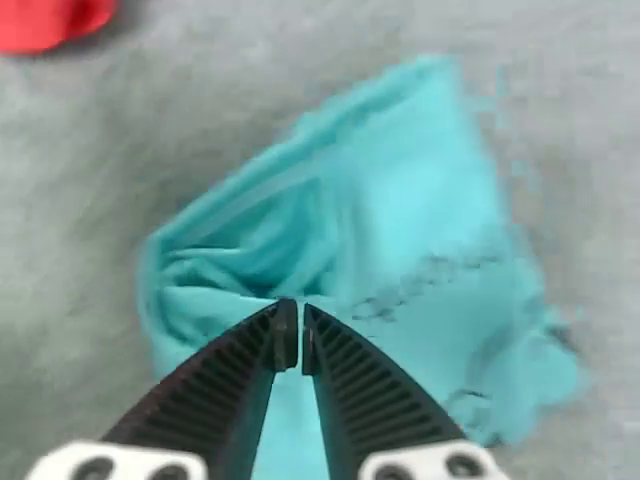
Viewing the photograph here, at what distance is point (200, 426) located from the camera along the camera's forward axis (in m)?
0.084

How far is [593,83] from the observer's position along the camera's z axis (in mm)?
178

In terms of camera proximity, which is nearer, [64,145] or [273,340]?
[273,340]

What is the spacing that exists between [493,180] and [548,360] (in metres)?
0.087

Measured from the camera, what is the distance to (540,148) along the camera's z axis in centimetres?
18.3

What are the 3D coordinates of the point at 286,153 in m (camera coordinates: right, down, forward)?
(-0.016, -0.032, 0.167)

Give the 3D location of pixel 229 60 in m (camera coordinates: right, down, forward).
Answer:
(-0.037, -0.066, 0.165)

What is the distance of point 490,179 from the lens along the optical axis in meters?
0.178

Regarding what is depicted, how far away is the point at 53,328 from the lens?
185 millimetres

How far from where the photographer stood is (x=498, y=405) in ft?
0.666

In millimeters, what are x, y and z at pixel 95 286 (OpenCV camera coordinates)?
(-94, 19, 183)

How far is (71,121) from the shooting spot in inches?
6.56

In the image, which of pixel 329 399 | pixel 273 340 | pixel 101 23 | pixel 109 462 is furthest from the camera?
pixel 101 23

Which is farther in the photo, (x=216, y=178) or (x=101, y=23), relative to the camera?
(x=216, y=178)

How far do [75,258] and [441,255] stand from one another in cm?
14.5

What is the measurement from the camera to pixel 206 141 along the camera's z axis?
17.2cm

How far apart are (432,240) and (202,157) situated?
95mm

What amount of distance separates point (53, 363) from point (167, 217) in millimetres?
80

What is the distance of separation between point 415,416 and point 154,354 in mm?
135

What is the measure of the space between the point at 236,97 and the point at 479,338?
13.9 cm

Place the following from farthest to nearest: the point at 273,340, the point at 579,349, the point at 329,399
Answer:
the point at 579,349
the point at 273,340
the point at 329,399

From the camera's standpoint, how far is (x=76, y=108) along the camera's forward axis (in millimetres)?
166

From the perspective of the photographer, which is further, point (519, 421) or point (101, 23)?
point (519, 421)
